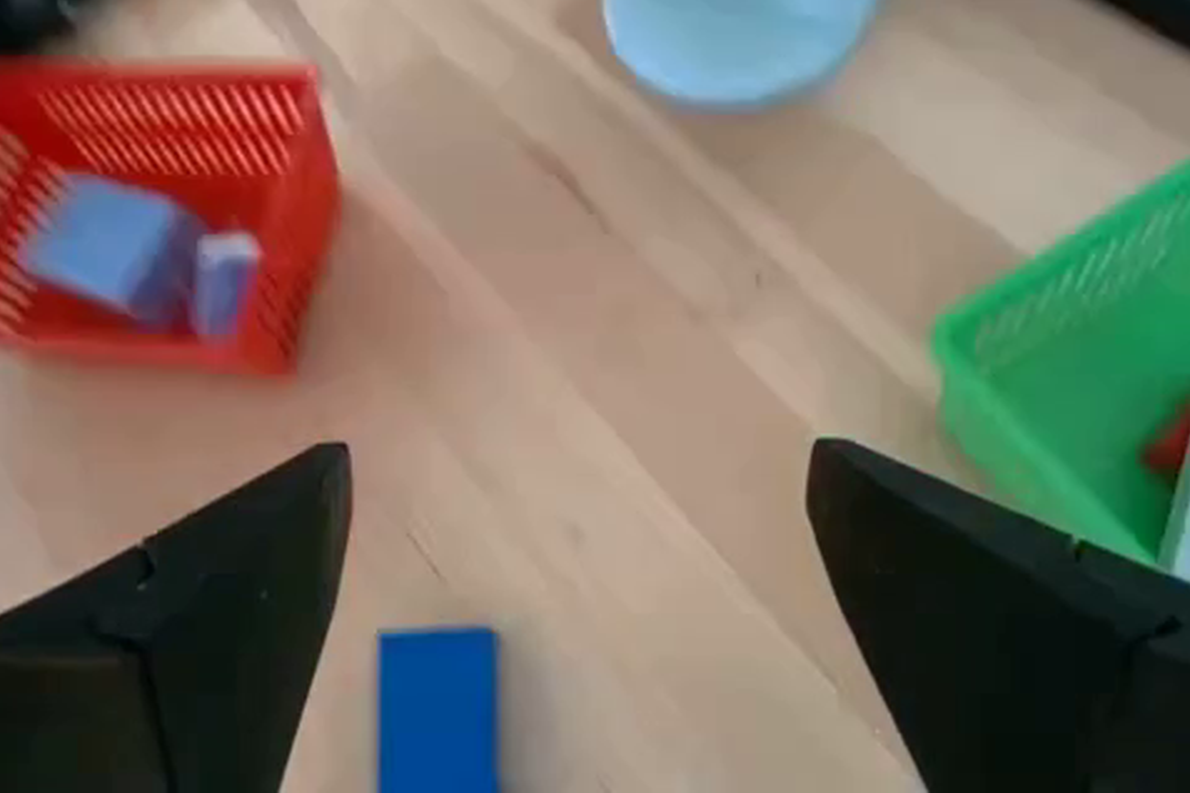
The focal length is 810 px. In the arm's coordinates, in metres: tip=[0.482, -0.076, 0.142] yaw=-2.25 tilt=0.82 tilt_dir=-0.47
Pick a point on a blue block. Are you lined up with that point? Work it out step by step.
Blue block: pixel (435, 664)
Spot straight below the gripper: (660, 609)
Offset right in the image: about -0.065 m
Offset up in the image: about -0.015 m
Image right, in the arm's axes = (cos(yaw), sin(yaw)) = (cos(-2.25), sin(-2.25)) = (-0.628, -0.778)
Image up, in the arm's axes = (-sin(yaw), cos(yaw)) = (0.778, -0.628)
Move = offset right * image right + offset up * image up = -0.065 * (-0.628, -0.778) + (-0.015) * (0.778, -0.628) = (0.029, 0.060) m
Target = tip + move = (0.482, -0.076) + (0.029, 0.060) = (0.511, -0.016) m
Distance to move = sqrt(0.029^2 + 0.060^2) = 0.067 m
Lined up (within 0.02 m)? 0.067 >= 0.02, so no
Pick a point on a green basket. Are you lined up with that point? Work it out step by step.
Green basket: pixel (1083, 345)
Spot straight below the gripper: (660, 609)
Offset right in the image: about 0.134 m
Offset up in the image: about 0.074 m
Image right, in the arm's axes = (cos(yaw), sin(yaw)) = (cos(-2.25), sin(-2.25)) = (-0.628, -0.778)
Image up, in the arm's axes = (-sin(yaw), cos(yaw)) = (0.778, -0.628)
Move = offset right * image right + offset up * image up = 0.134 * (-0.628, -0.778) + 0.074 * (0.778, -0.628) = (-0.027, -0.151) m
Target = tip + move = (0.482, -0.076) + (-0.027, -0.151) = (0.455, -0.227) m
Distance to move = sqrt((-0.027)^2 + (-0.151)^2) = 0.153 m
Lined up (within 0.02 m)? 0.153 >= 0.02, so no
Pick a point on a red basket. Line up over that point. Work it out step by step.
Red basket: pixel (208, 135)
Spot straight below the gripper: (660, 609)
Offset right in the image: about -0.164 m
Offset up in the image: about 0.182 m
Image right, in the arm's axes = (cos(yaw), sin(yaw)) = (cos(-2.25), sin(-2.25)) = (-0.628, -0.778)
Image up, in the arm's axes = (-sin(yaw), cos(yaw)) = (0.778, -0.628)
Move = offset right * image right + offset up * image up = -0.164 * (-0.628, -0.778) + 0.182 * (0.778, -0.628) = (0.245, 0.013) m
Target = tip + move = (0.482, -0.076) + (0.245, 0.013) = (0.727, -0.063) m
Distance to move = sqrt(0.245^2 + 0.013^2) = 0.245 m
Lined up to begin with (within 0.02 m)? 0.245 >= 0.02, so no
